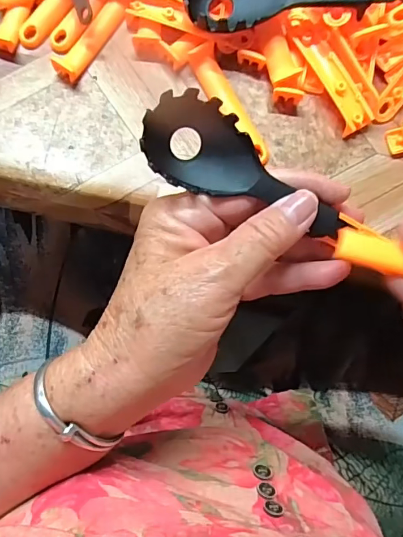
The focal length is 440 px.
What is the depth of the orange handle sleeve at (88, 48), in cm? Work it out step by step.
Edge pixels: (117, 2), (60, 77)
Physical size ≈ 5.7 cm
Apparent size = sqrt((117 - 60)^2 + (77 - 2)^2) = 94 px
Depth = focal length * physical size / apparent size = 440 * 5.7 / 94 = 26.7 cm
